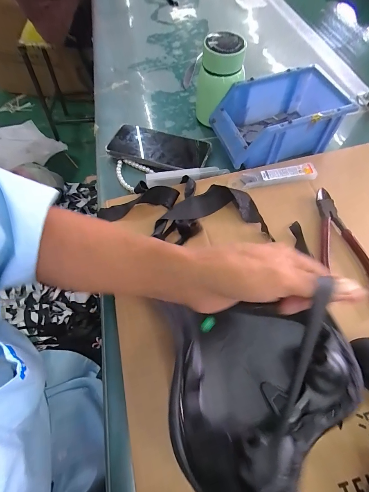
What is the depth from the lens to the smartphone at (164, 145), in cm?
40.2
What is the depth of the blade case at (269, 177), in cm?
36.0
